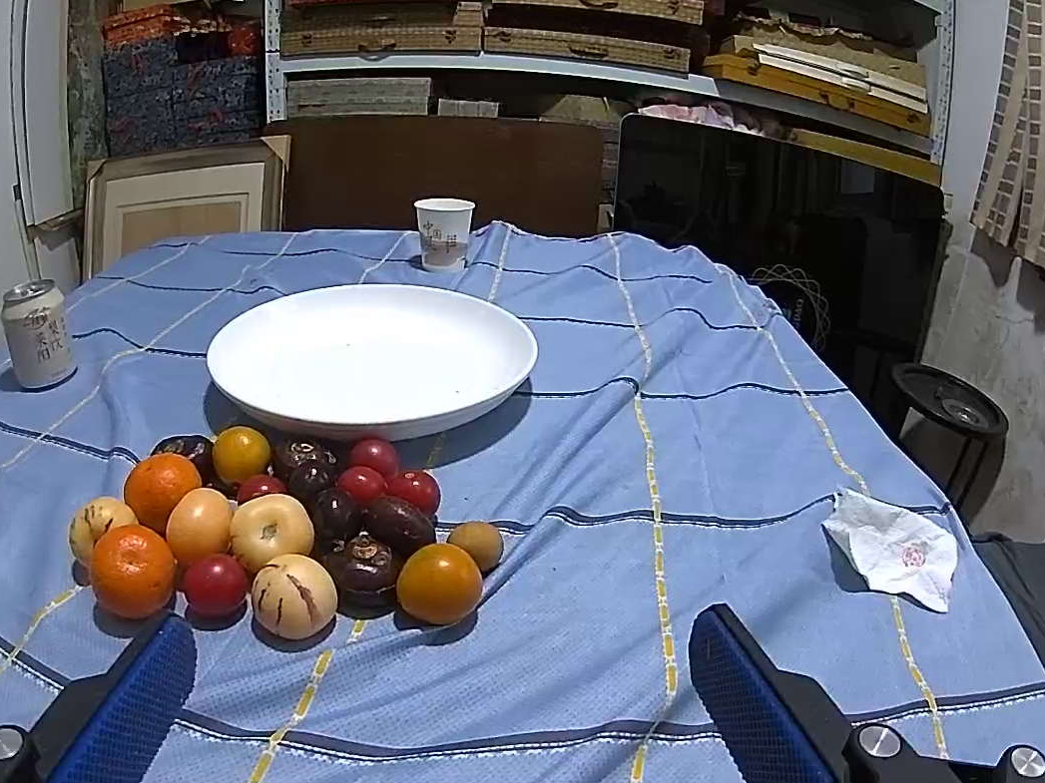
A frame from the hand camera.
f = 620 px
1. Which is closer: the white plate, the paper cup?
The white plate is closer.
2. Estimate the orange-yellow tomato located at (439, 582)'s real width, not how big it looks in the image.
It measures about 39 mm.
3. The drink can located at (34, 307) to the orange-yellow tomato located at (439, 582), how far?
They're about 432 mm apart.
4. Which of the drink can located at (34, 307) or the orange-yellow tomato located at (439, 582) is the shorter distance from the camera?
The orange-yellow tomato is closest.
